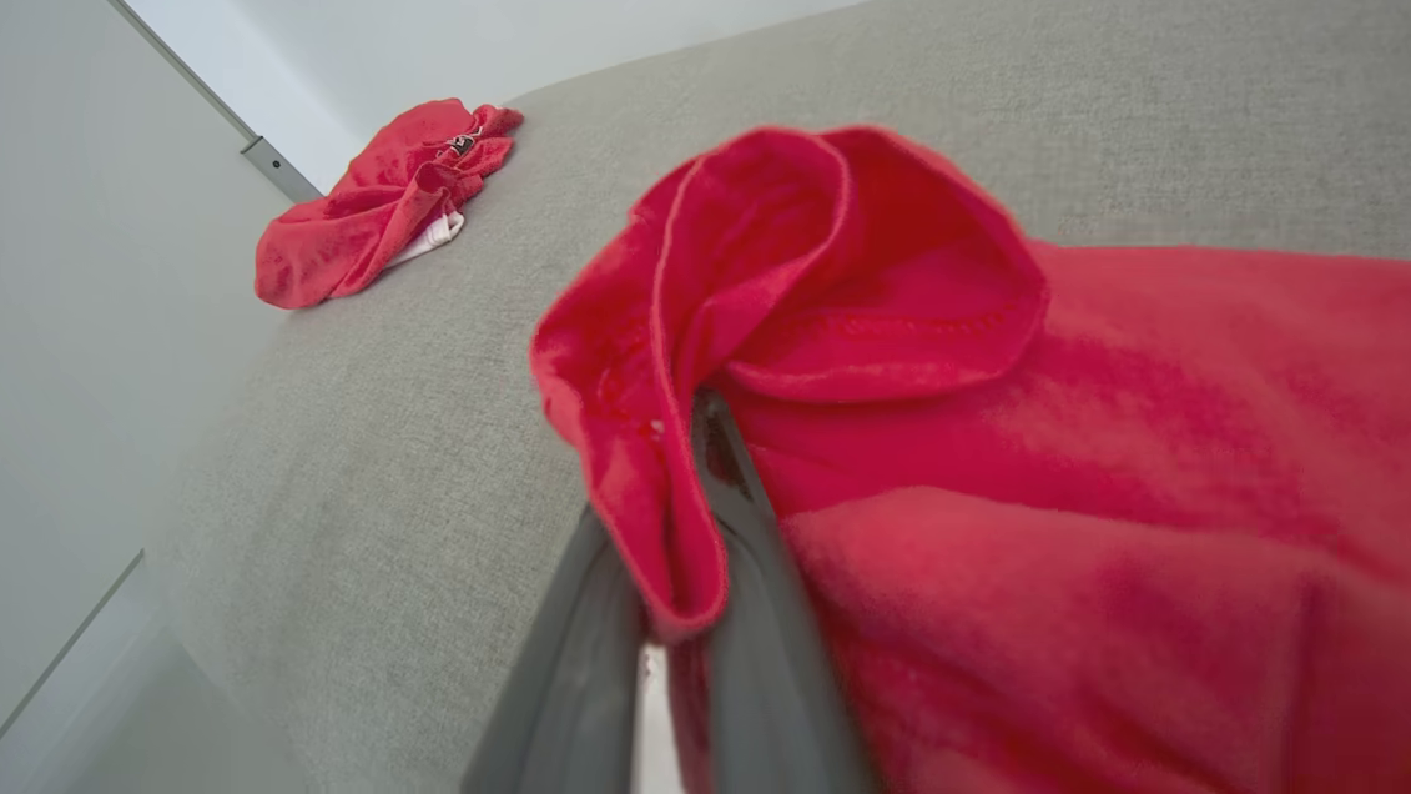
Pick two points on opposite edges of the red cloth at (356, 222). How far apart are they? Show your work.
True size ≈ 20.9 cm
Endpoints: (265, 300), (493, 106)
Size in pixels = sqrt((493 - 265)^2 + (300 - 106)^2) = 299 px
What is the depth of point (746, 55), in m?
0.33
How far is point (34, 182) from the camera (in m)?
0.61
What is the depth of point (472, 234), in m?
0.35
